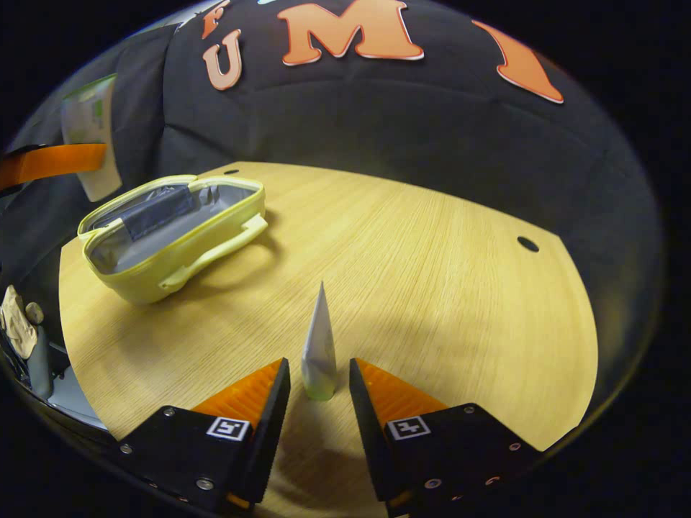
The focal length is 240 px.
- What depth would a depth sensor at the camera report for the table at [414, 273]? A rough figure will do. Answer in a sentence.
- The camera is separated from the table at [414, 273] by 29 cm.
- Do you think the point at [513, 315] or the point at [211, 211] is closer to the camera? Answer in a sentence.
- Of the point at [513, 315] and the point at [211, 211], nearest the camera position is the point at [513, 315].
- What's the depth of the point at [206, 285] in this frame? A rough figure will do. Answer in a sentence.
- From where the picture was taken, the point at [206, 285] is about 25 cm away.
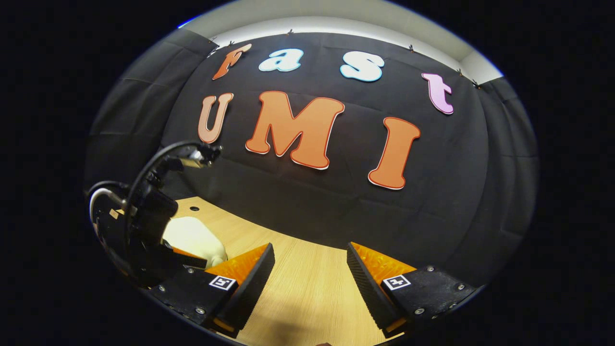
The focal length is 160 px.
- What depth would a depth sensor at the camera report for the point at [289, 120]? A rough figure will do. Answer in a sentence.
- The camera is separated from the point at [289, 120] by 56 cm.
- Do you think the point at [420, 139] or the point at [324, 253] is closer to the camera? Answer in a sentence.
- Of the point at [420, 139] and the point at [324, 253], nearest the camera position is the point at [420, 139].
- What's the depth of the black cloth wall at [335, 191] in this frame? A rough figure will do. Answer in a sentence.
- From where the picture was taken, the black cloth wall at [335, 191] is about 60 cm away.
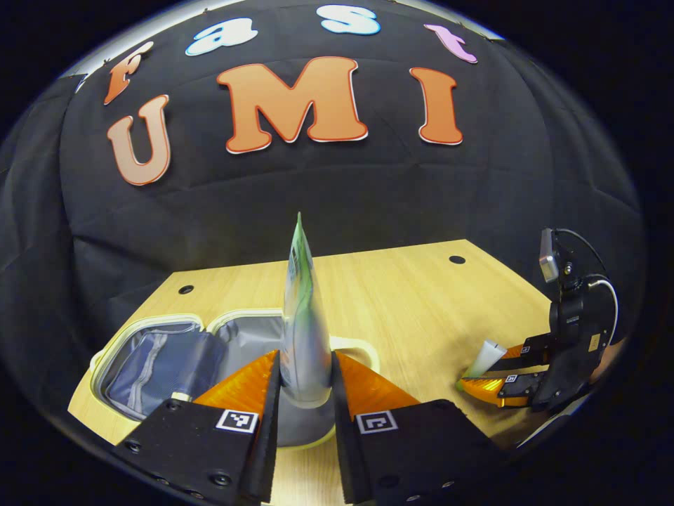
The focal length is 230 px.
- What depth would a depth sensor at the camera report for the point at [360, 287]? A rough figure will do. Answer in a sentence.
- The camera is separated from the point at [360, 287] by 53 cm.
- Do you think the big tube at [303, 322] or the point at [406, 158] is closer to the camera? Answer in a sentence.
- Of the big tube at [303, 322] and the point at [406, 158], nearest the camera position is the big tube at [303, 322].
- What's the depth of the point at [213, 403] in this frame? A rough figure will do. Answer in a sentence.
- From where the picture was taken, the point at [213, 403] is about 7 cm away.
